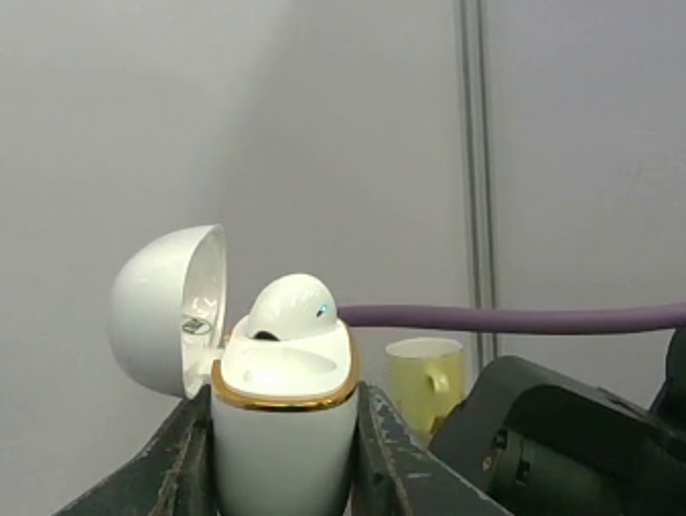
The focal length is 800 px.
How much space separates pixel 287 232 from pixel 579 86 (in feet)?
1.238

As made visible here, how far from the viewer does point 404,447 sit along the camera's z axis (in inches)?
4.47

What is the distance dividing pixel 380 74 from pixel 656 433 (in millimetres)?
768

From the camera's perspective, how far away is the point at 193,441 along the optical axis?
114 millimetres

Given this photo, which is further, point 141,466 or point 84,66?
point 84,66

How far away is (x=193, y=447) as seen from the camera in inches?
4.41

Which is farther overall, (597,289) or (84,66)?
(597,289)

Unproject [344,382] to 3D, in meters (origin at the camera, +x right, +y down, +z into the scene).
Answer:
(0.000, 0.018, 0.116)

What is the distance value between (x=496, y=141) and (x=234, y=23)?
0.388 m

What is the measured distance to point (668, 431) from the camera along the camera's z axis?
0.787 ft

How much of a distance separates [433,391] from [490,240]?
310 mm

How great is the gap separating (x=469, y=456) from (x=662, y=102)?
0.736 meters

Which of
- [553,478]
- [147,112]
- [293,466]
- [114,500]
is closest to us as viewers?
[114,500]

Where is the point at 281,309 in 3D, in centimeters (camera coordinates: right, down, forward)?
(-1.0, 0.9, 13.3)

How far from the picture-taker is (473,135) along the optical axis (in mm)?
1048

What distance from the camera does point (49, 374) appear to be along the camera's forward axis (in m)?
0.716

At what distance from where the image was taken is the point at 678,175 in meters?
0.866

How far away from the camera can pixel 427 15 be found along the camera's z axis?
99.9 centimetres

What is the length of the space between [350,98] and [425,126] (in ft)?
0.415

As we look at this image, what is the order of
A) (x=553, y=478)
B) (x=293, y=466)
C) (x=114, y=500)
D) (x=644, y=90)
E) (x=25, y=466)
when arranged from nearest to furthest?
(x=114, y=500) < (x=293, y=466) < (x=553, y=478) < (x=25, y=466) < (x=644, y=90)

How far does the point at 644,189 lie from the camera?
0.899 m

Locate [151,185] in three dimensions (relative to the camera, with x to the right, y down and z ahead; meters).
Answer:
(-0.187, -0.070, 0.773)

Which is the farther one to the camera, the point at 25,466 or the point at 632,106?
the point at 632,106
